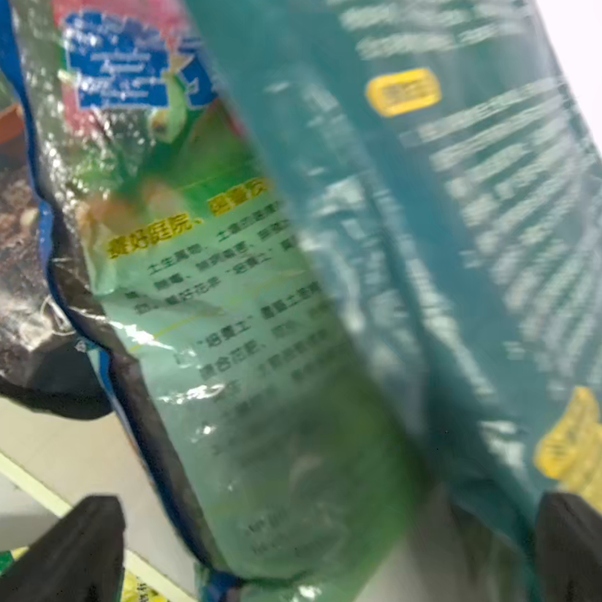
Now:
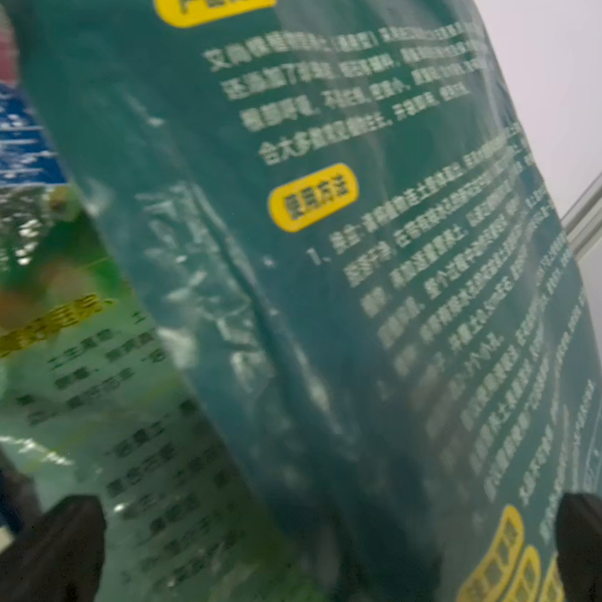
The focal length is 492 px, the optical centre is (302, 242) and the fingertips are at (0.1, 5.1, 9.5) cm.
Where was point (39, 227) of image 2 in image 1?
[145, 145]
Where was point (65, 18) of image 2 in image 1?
out of view
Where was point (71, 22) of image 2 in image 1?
out of view
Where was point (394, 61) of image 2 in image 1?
out of view
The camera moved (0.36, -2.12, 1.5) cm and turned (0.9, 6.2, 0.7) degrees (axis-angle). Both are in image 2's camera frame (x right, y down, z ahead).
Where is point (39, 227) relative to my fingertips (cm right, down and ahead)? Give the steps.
In image 1: (145, 145)
Lens distortion: small, but non-square pixels can throw off triangulation
Estimated depth ~ 13.2 cm
Right of the camera = (x - centre x) * depth / focal length = (39 - 302) * 13.2 / 492 = -7.1 cm
Down from the camera = (y - centre y) * depth / focal length = (227 - 242) * 13.2 / 492 = -0.4 cm
Offset = (right, down, depth) - fingertips = (-7.1, -0.4, 13.2) - (0.1, 5.1, 9.5) = (-7.2, -5.5, 3.7) cm
Would the fingertips close on that exact spot? no
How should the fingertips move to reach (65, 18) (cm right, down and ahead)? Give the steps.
In image 1: out of view, so can't triangulate
Estimated depth ~ 8.2 cm
Right of the camera ~ -4.0 cm
Down from the camera ~ -3.5 cm
Offset = (right, down, depth) - fingertips = (-4.0, -3.5, 8.2) - (0.1, 5.1, 9.5) = (-4.1, -8.6, -1.3) cm
Would the fingertips close on that exact spot? no
